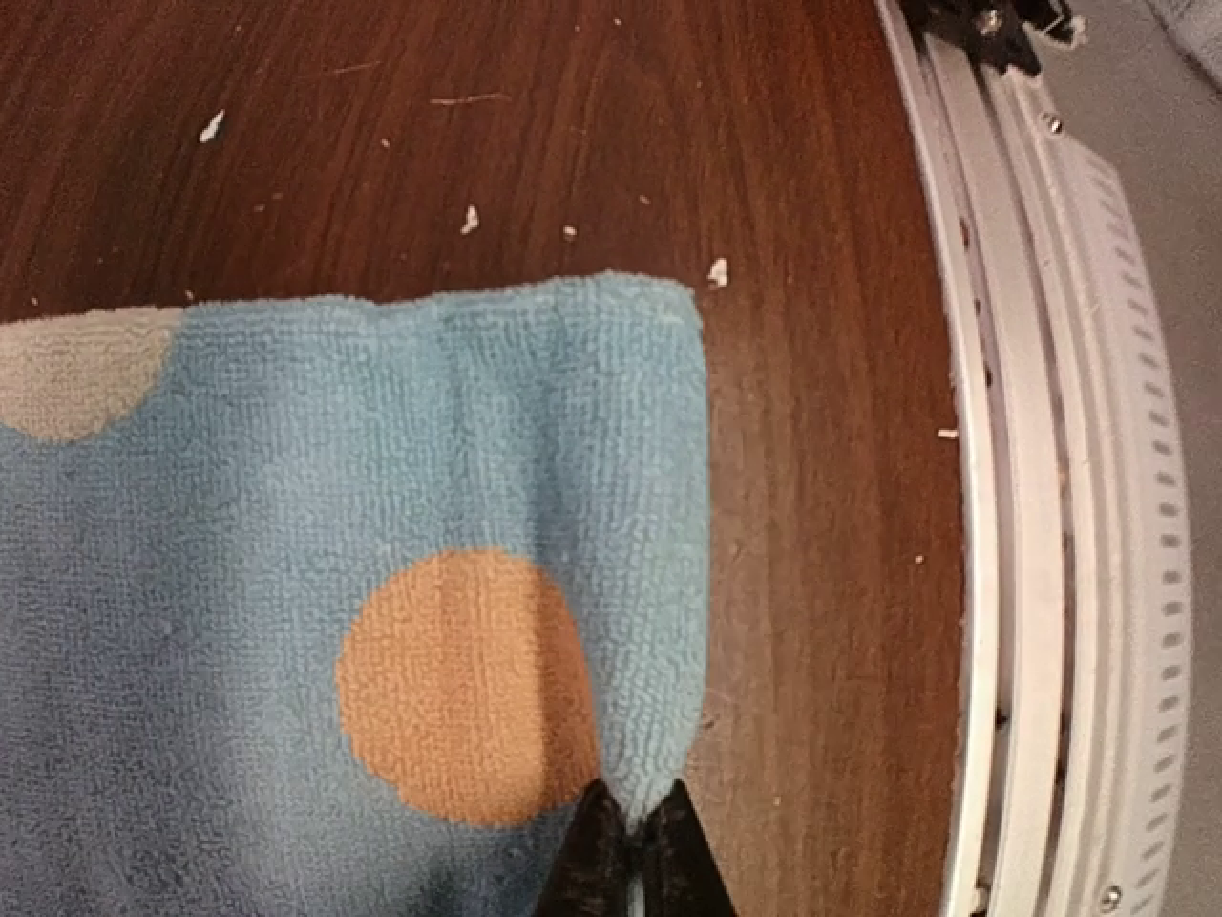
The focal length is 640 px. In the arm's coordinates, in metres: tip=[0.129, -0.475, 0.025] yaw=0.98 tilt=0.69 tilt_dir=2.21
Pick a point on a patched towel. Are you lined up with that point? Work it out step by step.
Patched towel: pixel (354, 568)
Going straight down, the gripper lands at: (609, 786)
Offset right in the picture ≈ -0.044 m
Offset up in the picture ≈ 0.038 m
Picture right, in the arm's axes = (cos(yaw), sin(yaw)) = (cos(0.98), sin(0.98)) = (0.557, 0.830)
Picture up, in the arm's axes = (-sin(yaw), cos(yaw)) = (-0.830, 0.557)
Move = offset right × picture right + offset up × picture up = -0.044 × (0.557, 0.830) + 0.038 × (-0.830, 0.557) = (-0.056, -0.015) m
New position = tip + move = (0.129, -0.475) + (-0.056, -0.015) = (0.073, -0.490) m
Length of the move = √((-0.056)² + (-0.015)²) = 0.058 m
Lined up (within 0.02 m)? 0.058 ≥ 0.02, so no
